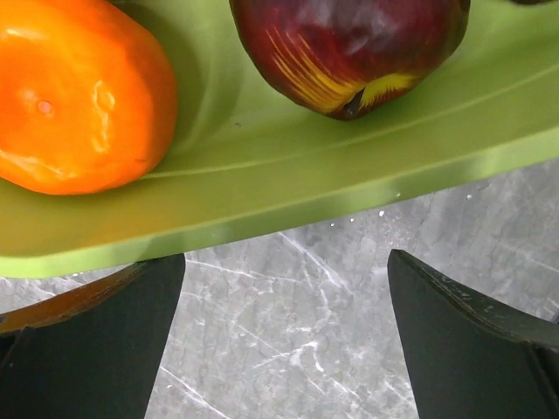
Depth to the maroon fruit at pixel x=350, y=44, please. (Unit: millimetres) 111 millimetres or so.
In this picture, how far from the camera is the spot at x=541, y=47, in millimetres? Looks like 147 millimetres.
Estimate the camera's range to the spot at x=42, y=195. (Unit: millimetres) 160 millimetres or so.
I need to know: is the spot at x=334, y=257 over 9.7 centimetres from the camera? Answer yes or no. yes
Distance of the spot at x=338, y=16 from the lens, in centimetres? Maybe 11 centimetres.
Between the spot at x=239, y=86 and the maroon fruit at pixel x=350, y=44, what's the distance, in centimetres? 7 centimetres
